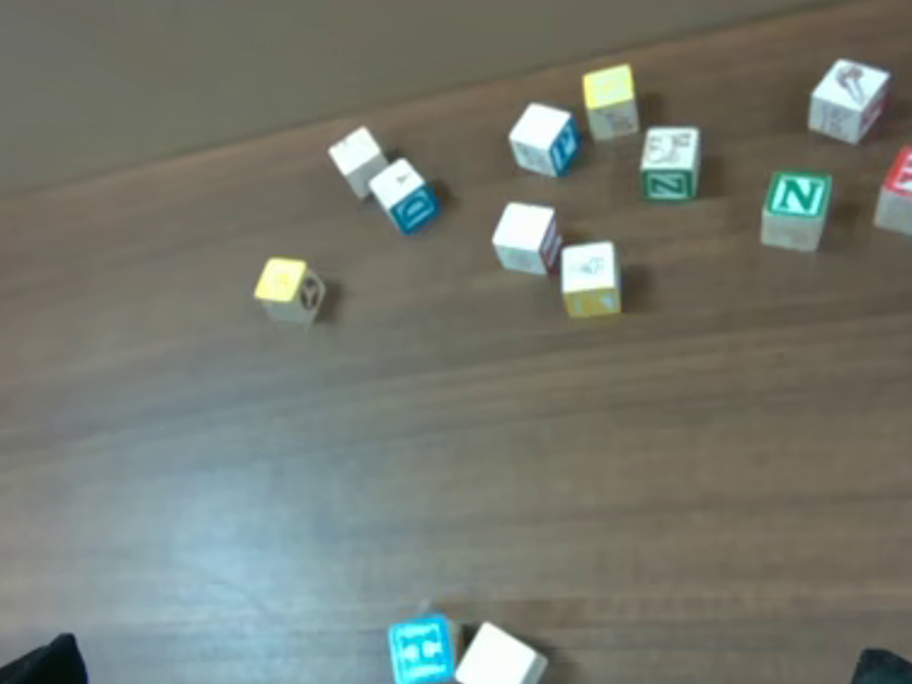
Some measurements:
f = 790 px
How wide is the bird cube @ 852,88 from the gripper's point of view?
1.5 inches.
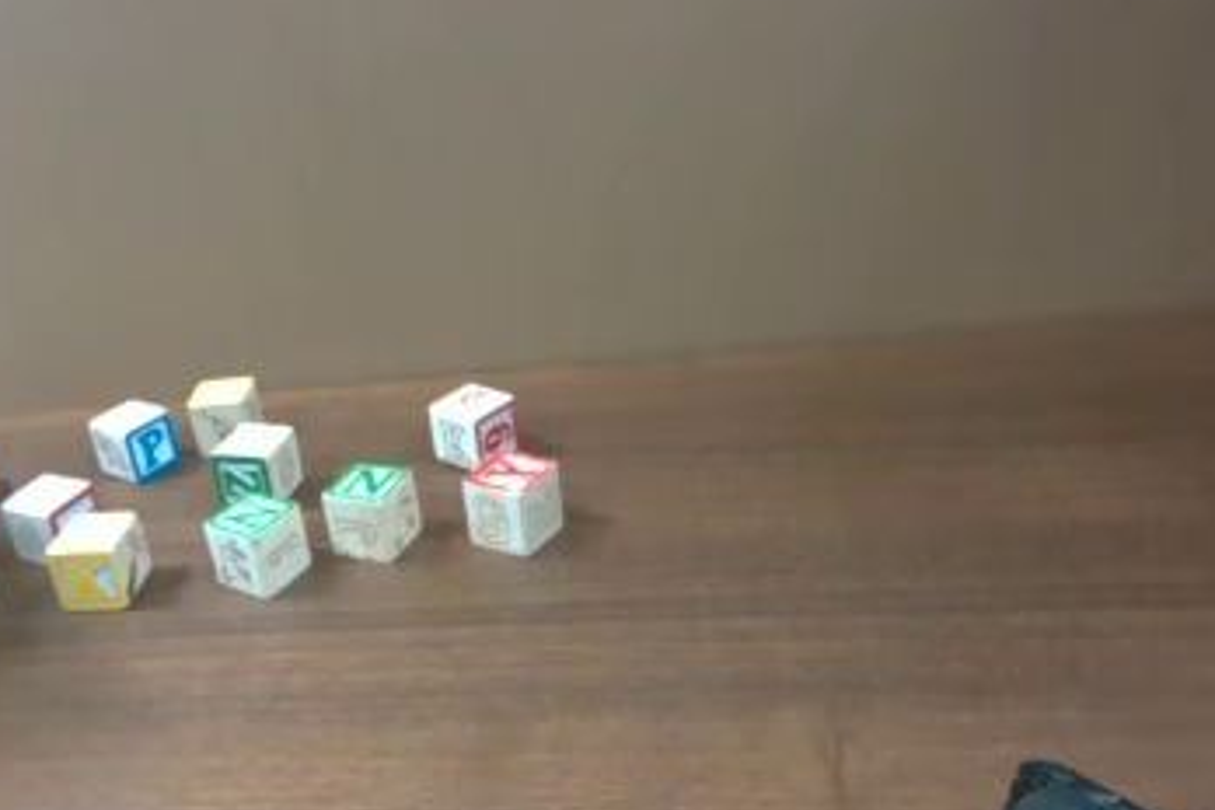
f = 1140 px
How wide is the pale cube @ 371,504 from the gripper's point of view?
1.6 inches.
